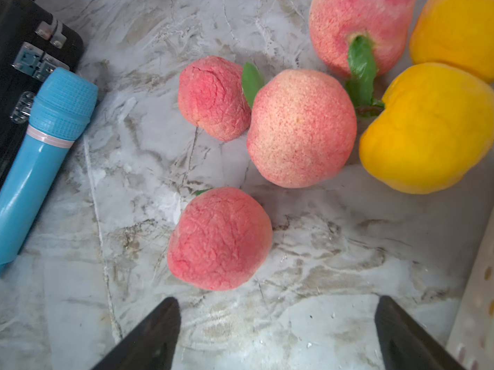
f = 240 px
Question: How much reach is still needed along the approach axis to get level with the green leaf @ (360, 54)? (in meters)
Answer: about 0.106 m

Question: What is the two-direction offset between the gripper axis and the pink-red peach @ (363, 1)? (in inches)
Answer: right by 1.9 in / up by 4.4 in

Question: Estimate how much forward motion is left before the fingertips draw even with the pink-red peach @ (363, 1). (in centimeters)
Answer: about 10.0 cm

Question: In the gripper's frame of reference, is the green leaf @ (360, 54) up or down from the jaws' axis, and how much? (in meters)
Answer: up by 0.086 m

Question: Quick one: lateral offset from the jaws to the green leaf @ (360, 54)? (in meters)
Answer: right by 0.052 m

